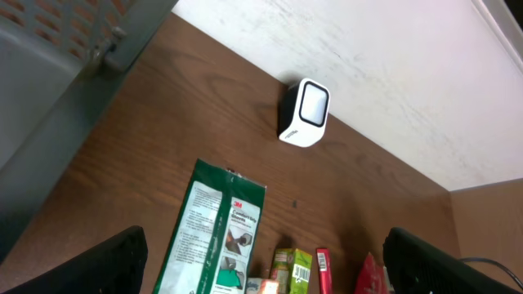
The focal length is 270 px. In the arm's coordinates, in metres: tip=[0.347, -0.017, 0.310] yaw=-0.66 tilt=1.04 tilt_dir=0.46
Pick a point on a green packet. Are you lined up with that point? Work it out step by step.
Green packet: pixel (209, 251)
Where the gripper would land, going straight down: (111, 258)
Gap right in the picture ≈ 0.126 m
Gap up in the picture ≈ 0.013 m
Picture right, in the arm's axes = (cos(yaw), sin(yaw)) = (cos(-0.66), sin(-0.66)) = (0.790, -0.613)
Picture up, in the arm's axes = (-sin(yaw), cos(yaw)) = (0.613, 0.790)
Move = gap right × picture right + gap up × picture up = 0.126 × (0.790, -0.613) + 0.013 × (0.613, 0.790) = (0.108, -0.067) m
Target = tip + move = (0.347, -0.017) + (0.108, -0.067) = (0.455, -0.084) m
Length of the move = √(0.108² + (-0.067)²) = 0.127 m
Lined up (within 0.02 m)? 0.127 ≥ 0.02, so no
